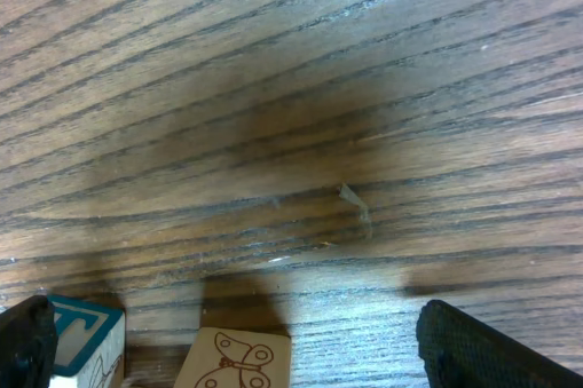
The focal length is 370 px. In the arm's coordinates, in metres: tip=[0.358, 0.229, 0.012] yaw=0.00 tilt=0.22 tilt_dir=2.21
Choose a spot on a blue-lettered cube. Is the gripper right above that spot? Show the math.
Blue-lettered cube: pixel (89, 324)
Where the gripper would land: (253, 281)
Error right in the image ≈ -0.049 m
Error up in the image ≈ -0.012 m
Image right, in the arm's axes = (cos(yaw), sin(yaw)) = (cos(0.00), sin(0.00)) = (1.000, 0.000)
Image up, in the arm's axes = (-sin(yaw), cos(yaw)) = (0.000, 1.000)
Move = error right · image right + error up · image up = -0.049 · (1.000, 0.000) + (-0.012) · (0.000, 1.000) = (-0.049, -0.012) m
New position = tip + move = (0.358, 0.229) + (-0.049, -0.012) = (0.309, 0.217) m
Distance to move = √((-0.049)² + (-0.012)²) = 0.050 m
Lined up (within 0.02 m)? 0.050 ≥ 0.02, so no
